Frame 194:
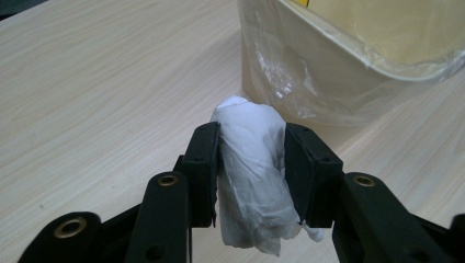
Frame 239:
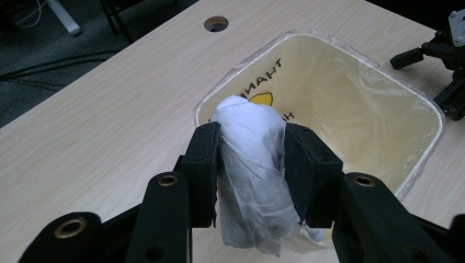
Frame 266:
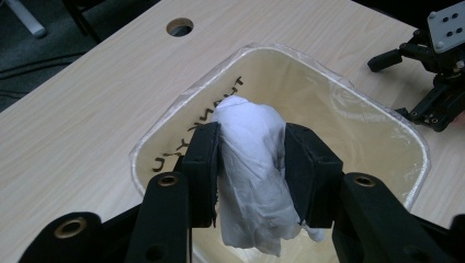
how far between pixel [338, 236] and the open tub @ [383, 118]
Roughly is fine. ~131 millimeters
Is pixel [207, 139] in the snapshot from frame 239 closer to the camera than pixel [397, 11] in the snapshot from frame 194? yes
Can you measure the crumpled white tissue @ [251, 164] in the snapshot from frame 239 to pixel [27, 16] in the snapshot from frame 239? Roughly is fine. ~2179 millimeters
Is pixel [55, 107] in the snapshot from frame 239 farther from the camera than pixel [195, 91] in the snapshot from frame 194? yes
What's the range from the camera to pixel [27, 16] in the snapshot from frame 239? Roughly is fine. ~1586 millimeters
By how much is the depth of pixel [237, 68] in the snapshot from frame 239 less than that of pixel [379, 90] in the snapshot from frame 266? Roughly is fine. 127 millimeters
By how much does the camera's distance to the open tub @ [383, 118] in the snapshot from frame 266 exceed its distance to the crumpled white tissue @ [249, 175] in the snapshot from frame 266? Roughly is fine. ~76 millimeters
